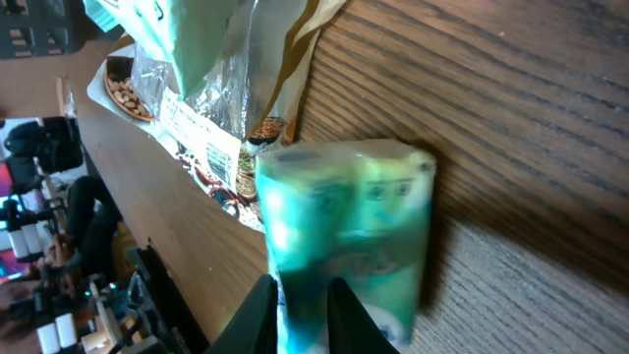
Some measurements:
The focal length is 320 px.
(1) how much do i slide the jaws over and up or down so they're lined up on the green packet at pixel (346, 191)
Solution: 0.4 inches right; 1.1 inches up
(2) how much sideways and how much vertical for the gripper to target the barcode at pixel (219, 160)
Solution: 1.7 inches left; 0.6 inches up
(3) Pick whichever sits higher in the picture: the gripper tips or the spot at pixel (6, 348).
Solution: the gripper tips
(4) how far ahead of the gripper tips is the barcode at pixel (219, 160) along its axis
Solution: 2.6 inches
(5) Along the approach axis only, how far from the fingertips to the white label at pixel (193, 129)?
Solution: 2.7 inches
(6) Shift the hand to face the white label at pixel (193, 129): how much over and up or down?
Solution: 2.1 inches left; 1.2 inches up
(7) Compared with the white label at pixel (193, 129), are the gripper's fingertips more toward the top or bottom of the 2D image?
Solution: bottom
